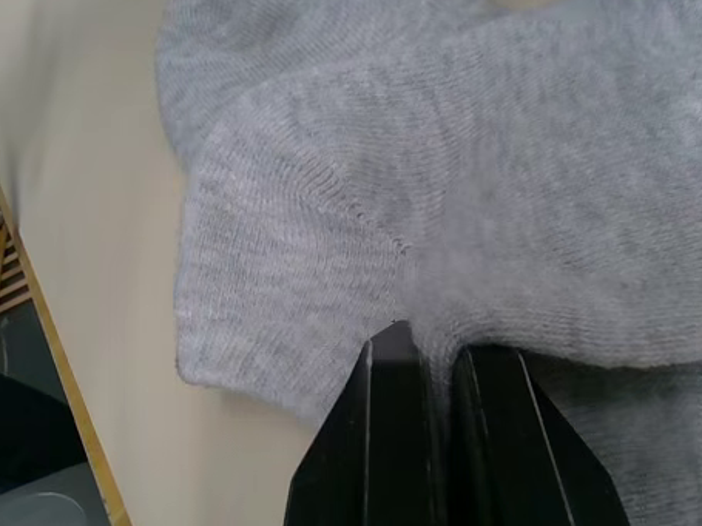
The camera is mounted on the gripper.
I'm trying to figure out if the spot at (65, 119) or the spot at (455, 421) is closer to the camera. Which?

The spot at (455, 421)

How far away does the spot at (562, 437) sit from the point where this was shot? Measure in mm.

Approximately 64 mm

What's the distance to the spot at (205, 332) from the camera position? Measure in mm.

Approximately 111 mm

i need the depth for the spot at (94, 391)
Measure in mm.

Approximately 159 mm

